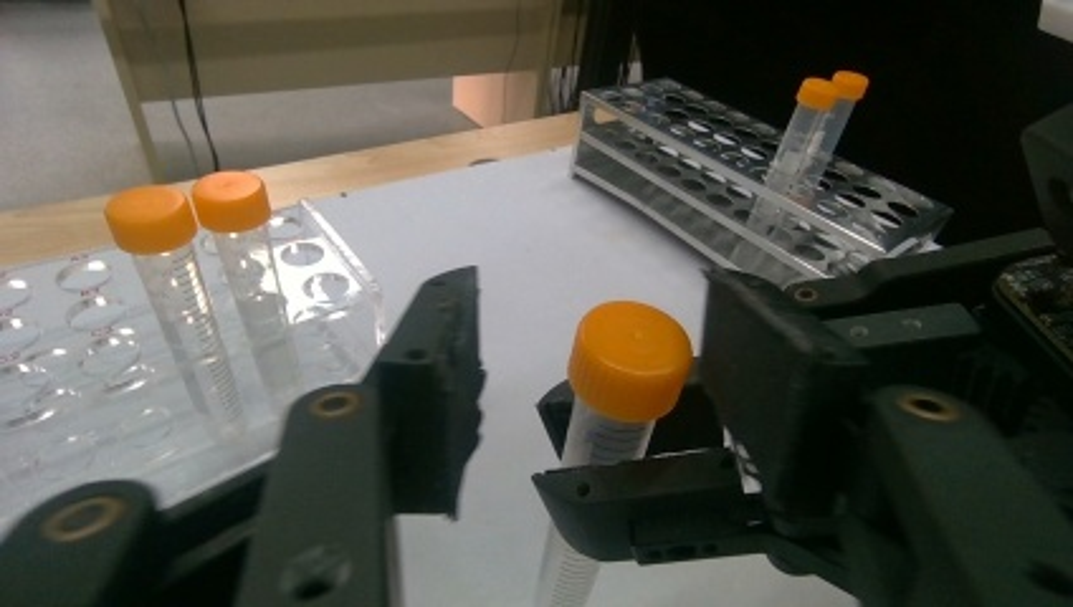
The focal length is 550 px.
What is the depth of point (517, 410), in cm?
27.1
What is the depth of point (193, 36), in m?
1.203
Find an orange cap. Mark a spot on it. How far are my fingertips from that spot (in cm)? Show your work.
Where the fingertips would meet: pixel (584, 313), depth ≈ 11.2 cm
Orange cap: pixel (631, 357), depth ≈ 9.4 cm
Forward = object depth − fingertip depth = 9.4 − 11.2 = -1.8 cm
Right of the fingertips ≈ 0.7 cm
Down from the fingertips ≈ 0.7 cm
Straight-line distance = √(forward² + right² + down²) = √((-1.8)² + 0.7² + 0.7²) = 2.1 cm
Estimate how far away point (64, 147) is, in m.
1.680
